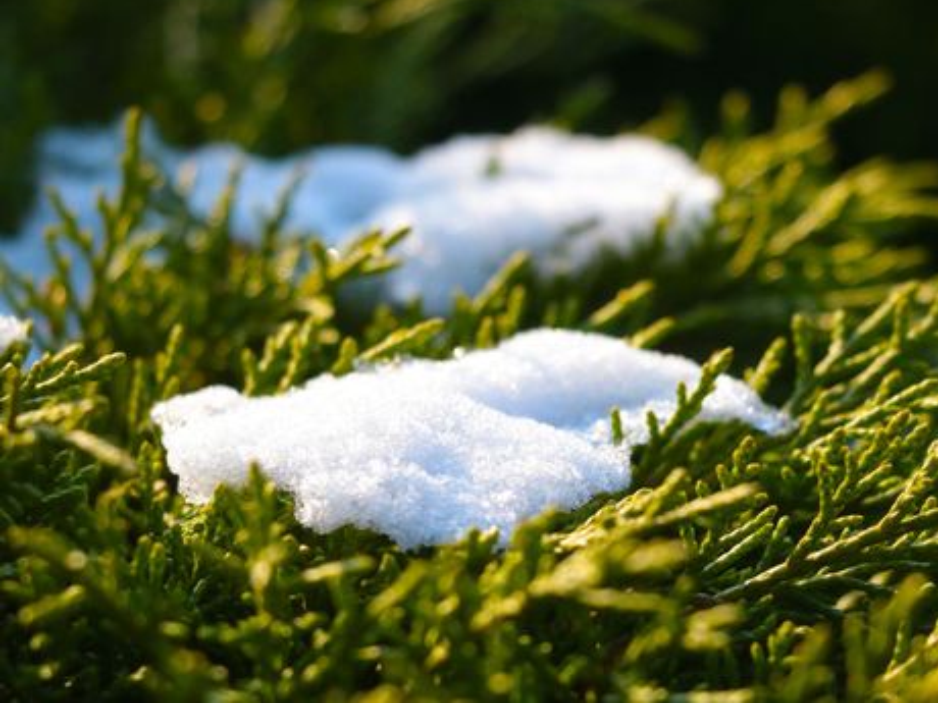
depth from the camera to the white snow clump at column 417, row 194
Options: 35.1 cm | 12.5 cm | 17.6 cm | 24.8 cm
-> 35.1 cm
